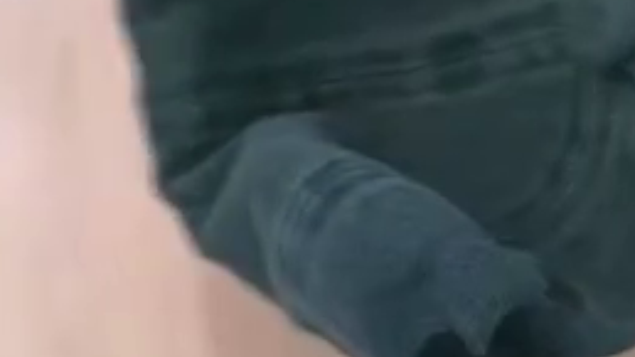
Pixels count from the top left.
The Euclidean distance from the surface at (3, 274) to the surface at (97, 178) measures 5.5 cm.
The real-world distance between the surface at (151, 193) and the surface at (131, 331) is approximately 5.4 cm.
The depth of the surface at (111, 114) is 33.9 cm.
Seen from the camera, the surface at (3, 274) lies at a depth of 33.7 cm.
